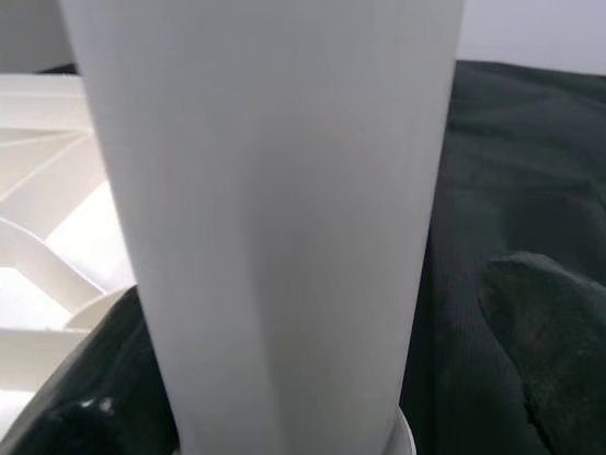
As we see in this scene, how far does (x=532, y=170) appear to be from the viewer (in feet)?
0.927

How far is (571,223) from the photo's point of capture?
0.232 metres

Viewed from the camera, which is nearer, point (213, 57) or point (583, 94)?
point (213, 57)

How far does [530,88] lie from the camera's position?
422 millimetres

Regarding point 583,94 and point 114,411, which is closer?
point 114,411

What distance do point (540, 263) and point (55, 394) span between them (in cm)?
8.0

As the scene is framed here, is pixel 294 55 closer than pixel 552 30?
Yes

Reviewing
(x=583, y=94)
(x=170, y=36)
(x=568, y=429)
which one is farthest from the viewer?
(x=583, y=94)

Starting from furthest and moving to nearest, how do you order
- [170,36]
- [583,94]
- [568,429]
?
[583,94]
[568,429]
[170,36]

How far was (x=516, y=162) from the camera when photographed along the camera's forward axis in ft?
0.956

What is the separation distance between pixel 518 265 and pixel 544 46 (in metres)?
0.445

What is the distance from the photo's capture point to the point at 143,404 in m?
0.060

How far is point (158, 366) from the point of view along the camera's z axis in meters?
0.063

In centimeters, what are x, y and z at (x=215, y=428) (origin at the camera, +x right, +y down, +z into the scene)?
(-1.2, 2.8, 6.2)

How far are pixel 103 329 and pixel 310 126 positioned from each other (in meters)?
0.044

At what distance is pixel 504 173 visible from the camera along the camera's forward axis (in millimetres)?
278

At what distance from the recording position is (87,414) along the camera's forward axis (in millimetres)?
56

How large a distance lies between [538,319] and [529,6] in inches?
17.85

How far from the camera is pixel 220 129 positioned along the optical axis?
49mm

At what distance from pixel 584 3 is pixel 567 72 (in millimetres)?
62

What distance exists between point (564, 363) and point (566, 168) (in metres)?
0.262

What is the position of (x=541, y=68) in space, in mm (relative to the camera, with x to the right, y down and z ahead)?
(243, -162, 443)

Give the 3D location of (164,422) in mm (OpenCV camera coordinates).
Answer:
(-20, 28, 64)
